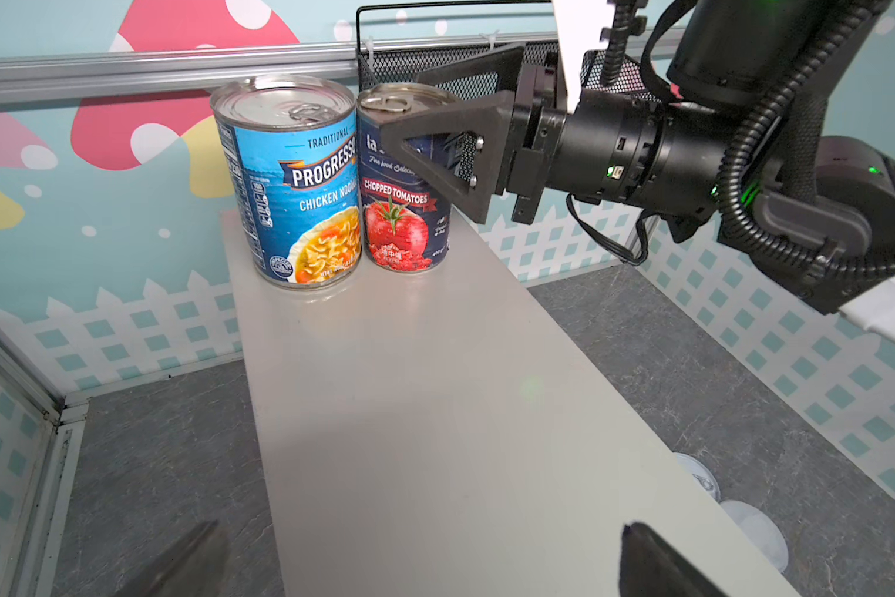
The Progresso can at column 285, row 117 has a width of 0.078 m.
In this image, the depth of the Progresso can at column 285, row 117 is roughly 0.225 m.
